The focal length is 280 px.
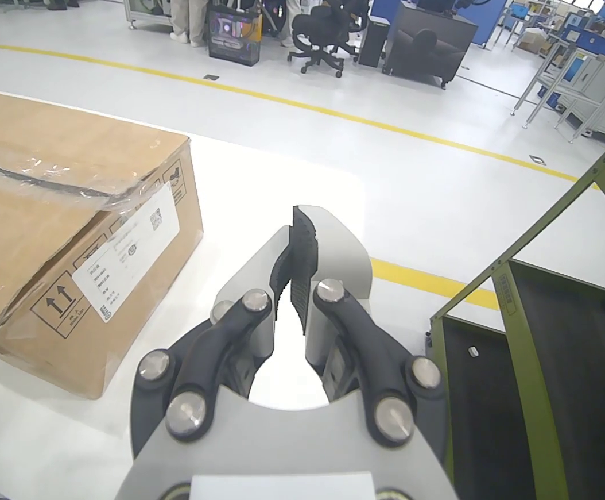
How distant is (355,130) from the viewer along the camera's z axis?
6.700 ft

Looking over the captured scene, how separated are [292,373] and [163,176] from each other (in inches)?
9.51

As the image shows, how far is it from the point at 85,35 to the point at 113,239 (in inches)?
151.73

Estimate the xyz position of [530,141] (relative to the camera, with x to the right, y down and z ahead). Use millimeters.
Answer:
(2111, -998, 2404)

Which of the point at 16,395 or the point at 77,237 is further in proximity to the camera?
the point at 16,395

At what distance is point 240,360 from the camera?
8.1cm

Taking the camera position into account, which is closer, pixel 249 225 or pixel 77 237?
pixel 77 237

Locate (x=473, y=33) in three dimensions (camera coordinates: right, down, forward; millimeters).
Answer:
(1709, -2146, 2475)

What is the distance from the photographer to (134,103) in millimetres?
1821

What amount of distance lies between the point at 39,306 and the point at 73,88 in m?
2.560

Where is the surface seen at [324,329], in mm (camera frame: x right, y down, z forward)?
(6, 25, 88)

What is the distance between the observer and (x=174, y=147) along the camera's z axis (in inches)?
11.25

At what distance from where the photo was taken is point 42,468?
8.42 inches

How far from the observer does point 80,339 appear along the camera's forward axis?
0.737ft

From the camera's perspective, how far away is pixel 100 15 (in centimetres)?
301.4

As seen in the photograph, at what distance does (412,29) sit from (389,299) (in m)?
2.985

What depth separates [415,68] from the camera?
2.825 meters

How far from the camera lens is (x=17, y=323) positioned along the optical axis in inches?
6.67

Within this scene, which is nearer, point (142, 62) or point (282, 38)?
point (142, 62)

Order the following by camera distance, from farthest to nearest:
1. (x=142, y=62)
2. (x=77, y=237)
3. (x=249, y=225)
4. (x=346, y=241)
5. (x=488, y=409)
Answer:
(x=142, y=62) → (x=488, y=409) → (x=249, y=225) → (x=77, y=237) → (x=346, y=241)

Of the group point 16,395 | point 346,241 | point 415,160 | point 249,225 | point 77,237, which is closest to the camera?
point 346,241

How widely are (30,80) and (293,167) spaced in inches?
103.92

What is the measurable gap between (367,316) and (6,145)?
0.383 metres
